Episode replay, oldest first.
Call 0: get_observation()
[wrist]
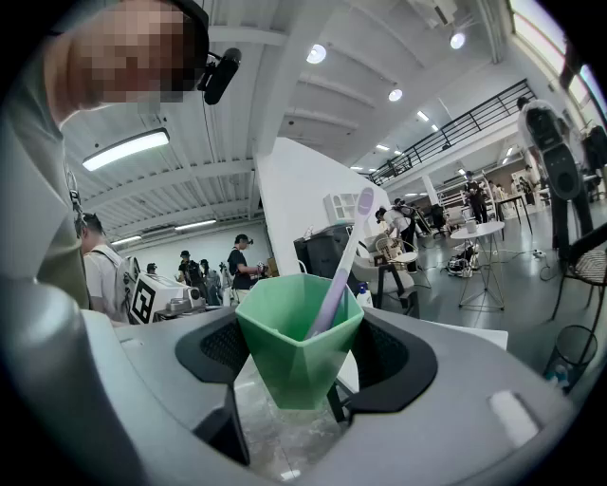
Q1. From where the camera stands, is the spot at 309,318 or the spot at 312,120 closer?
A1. spot at 309,318

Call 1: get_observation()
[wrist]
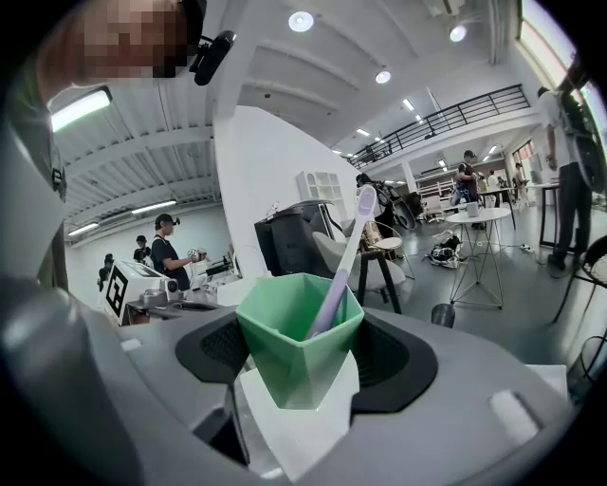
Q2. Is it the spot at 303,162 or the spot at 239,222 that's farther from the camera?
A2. spot at 303,162

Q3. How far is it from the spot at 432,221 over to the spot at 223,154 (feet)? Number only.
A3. 18.1

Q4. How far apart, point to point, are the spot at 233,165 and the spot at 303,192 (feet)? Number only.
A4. 5.0

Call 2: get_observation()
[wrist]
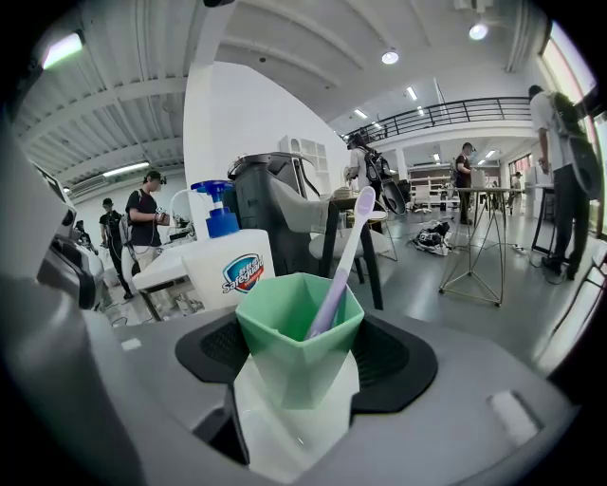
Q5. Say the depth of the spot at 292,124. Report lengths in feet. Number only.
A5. 7.6

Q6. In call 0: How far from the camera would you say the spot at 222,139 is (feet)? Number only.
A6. 5.1

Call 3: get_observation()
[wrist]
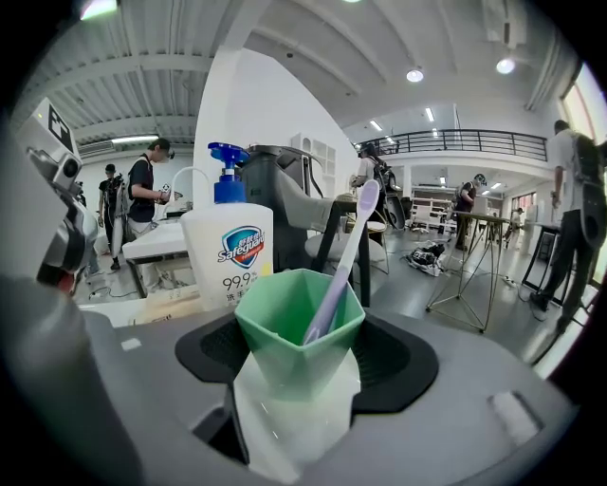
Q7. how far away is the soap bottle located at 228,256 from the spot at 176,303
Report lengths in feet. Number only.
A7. 0.5

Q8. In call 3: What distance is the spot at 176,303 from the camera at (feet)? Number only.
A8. 0.5

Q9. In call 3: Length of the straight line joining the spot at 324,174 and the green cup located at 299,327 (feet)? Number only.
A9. 9.3

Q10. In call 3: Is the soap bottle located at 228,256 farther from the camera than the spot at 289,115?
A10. No.

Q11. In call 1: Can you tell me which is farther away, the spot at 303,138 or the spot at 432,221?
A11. spot at 432,221

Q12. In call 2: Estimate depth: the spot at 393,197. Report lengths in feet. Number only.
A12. 5.2

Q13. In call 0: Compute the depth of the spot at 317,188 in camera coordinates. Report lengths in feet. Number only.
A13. 10.0

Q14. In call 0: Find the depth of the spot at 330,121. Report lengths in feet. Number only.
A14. 14.8

